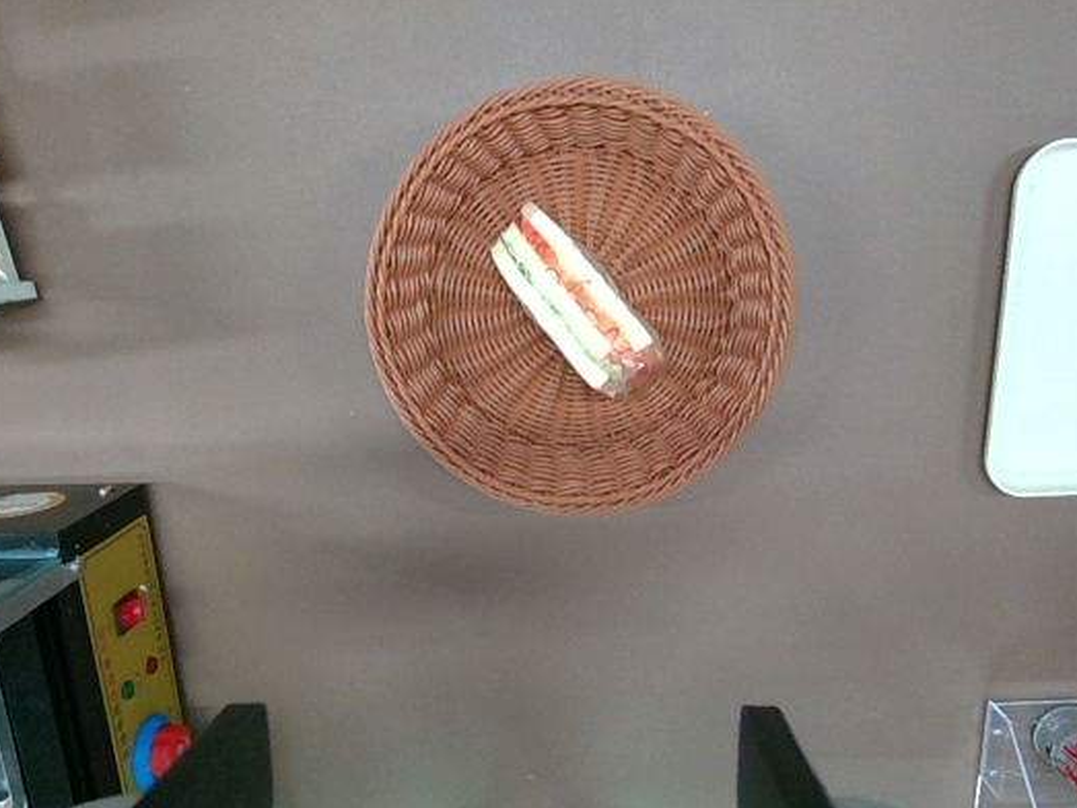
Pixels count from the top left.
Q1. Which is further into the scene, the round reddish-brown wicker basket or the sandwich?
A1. The round reddish-brown wicker basket.

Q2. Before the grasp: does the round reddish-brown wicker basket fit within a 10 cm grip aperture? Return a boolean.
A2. False

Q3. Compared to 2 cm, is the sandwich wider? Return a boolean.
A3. True

